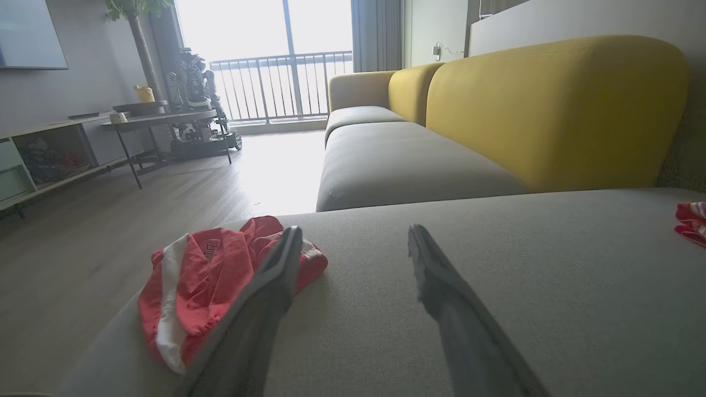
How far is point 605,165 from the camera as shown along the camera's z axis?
62.0cm

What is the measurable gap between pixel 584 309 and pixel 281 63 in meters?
3.752

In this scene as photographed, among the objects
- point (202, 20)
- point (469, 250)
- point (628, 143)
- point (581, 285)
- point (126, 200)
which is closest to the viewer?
point (581, 285)

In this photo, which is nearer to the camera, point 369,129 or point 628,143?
point 628,143

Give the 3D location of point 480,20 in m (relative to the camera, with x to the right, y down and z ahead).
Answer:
(0.741, -0.973, 1.506)

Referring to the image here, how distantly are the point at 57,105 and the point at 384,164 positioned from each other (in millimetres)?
2561

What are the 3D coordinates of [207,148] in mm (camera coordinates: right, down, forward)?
(-1367, -410, 2580)

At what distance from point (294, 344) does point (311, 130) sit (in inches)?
132.62

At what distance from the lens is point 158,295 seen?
331 millimetres

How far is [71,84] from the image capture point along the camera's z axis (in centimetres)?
199.3

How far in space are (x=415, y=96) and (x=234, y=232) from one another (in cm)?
157.4

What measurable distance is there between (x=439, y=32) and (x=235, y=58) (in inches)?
99.57

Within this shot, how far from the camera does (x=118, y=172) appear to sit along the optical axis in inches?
91.97

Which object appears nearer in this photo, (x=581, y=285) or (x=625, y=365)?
(x=625, y=365)

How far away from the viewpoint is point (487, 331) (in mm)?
60

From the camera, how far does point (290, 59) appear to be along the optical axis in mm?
3385

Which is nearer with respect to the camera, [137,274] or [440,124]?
[137,274]

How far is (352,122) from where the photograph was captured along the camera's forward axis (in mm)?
1732

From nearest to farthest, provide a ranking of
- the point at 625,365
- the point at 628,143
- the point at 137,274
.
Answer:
the point at 625,365 < the point at 628,143 < the point at 137,274

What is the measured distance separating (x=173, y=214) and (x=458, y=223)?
153.3cm

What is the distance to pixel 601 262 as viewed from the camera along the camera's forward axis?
0.310 metres

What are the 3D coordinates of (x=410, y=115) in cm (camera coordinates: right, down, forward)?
(40.4, -51.0, 182.8)

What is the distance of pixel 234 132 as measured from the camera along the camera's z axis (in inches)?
109.56
